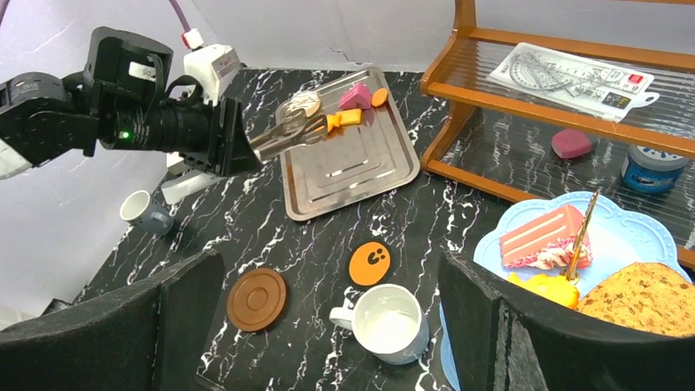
Input: With equal real widths, which would appear wider in the image: the white mug at 384,320 or the pink cake at 537,245?
Output: the pink cake
Input: Splitting the image down the middle, would the right piece hold less or more of the pink cake at 537,245 than the left piece?
Output: more
Input: If the arm slides the white mug at 384,320 to the left in the image, does that move it away from or toward the pink cake at 537,245?
Output: away from
Input: Turn the image a quarter turn counterclockwise. Which of the white mug at 384,320 or the pink cake at 537,245 would then be further right?
Output: the white mug
